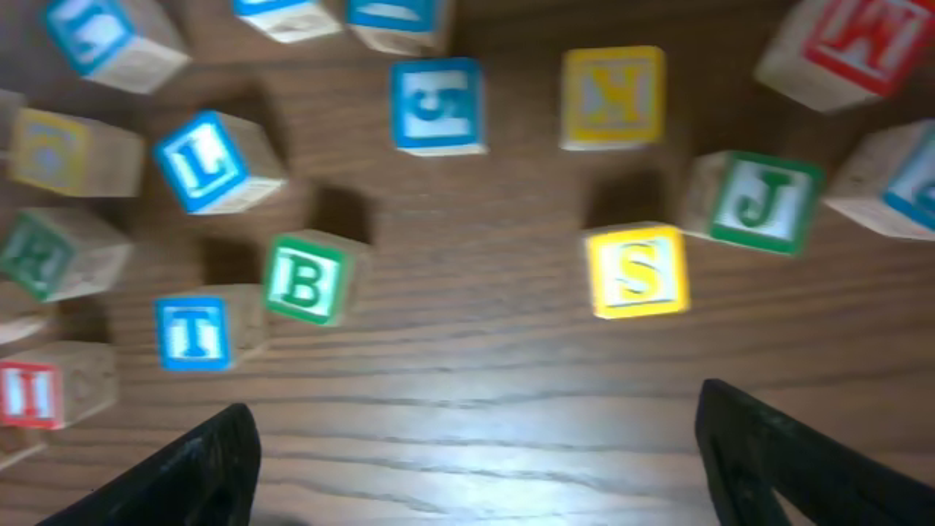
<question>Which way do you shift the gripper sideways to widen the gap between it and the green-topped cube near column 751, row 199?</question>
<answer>Left.</answer>
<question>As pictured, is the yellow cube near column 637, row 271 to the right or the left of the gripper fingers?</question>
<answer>Right.</answer>
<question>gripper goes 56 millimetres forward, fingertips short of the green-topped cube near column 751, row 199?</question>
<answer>Yep.</answer>
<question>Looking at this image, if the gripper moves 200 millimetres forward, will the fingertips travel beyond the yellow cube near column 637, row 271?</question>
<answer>Yep.</answer>
